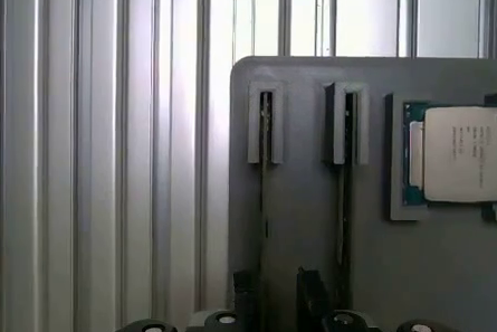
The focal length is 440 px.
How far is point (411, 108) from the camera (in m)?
0.196
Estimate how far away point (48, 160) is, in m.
0.219
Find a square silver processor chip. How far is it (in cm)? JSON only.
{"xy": [467, 138], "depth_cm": 19.3}
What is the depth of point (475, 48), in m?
0.211
